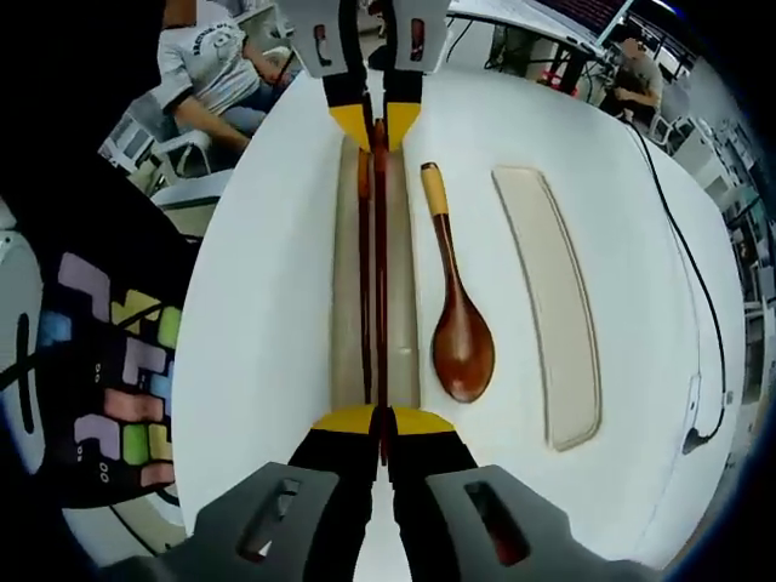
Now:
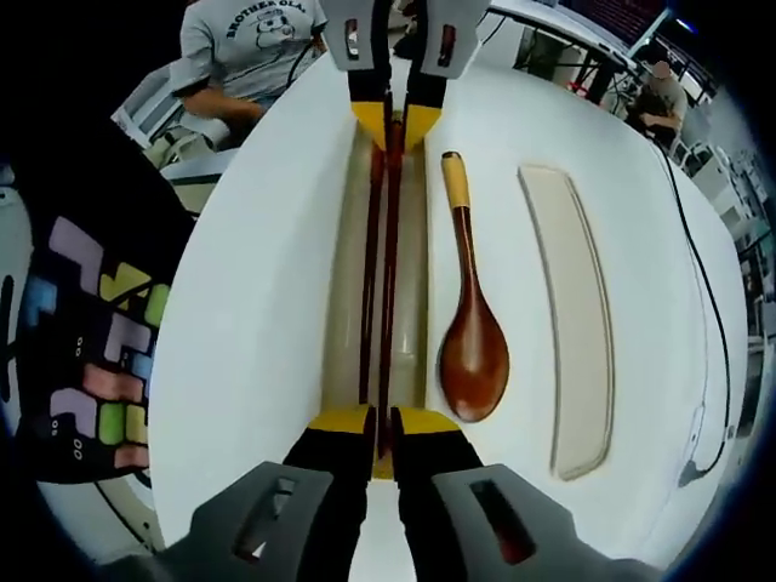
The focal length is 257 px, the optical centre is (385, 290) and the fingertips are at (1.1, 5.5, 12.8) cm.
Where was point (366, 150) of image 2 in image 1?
[352, 162]
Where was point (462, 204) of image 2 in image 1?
[441, 211]
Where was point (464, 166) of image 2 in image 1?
[441, 175]
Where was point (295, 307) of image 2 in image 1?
[299, 316]
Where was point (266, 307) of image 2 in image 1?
[273, 318]
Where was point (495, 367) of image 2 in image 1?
[481, 353]
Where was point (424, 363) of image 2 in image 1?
[418, 357]
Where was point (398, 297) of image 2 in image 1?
[390, 299]
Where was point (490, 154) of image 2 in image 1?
[465, 158]
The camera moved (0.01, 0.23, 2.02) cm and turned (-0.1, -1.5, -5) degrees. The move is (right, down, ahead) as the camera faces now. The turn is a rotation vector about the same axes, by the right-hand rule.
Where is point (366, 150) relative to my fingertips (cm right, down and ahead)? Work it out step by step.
Match in image 1: (352, 162)
Lens distortion: too large to triangulate
Estimated depth ≈ 17.5 cm
Right of the camera ≈ -1.4 cm
Down from the camera ≈ -10.7 cm
Offset = (right, down, depth) - fingertips = (-1.4, -10.7, 17.5) - (1.1, 5.5, 12.8) = (-2.5, -16.2, 4.7) cm
Would closing now pinch that exact spot? no
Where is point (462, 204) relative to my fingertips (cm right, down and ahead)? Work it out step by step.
Match in image 1: (441, 211)
Lens distortion: too large to triangulate
Estimated depth ≈ 15.5 cm
Right of the camera ≈ 5.0 cm
Down from the camera ≈ -5.6 cm
Offset = (right, down, depth) - fingertips = (5.0, -5.6, 15.5) - (1.1, 5.5, 12.8) = (3.9, -11.1, 2.7) cm
Would closing now pinch that exact spot? no
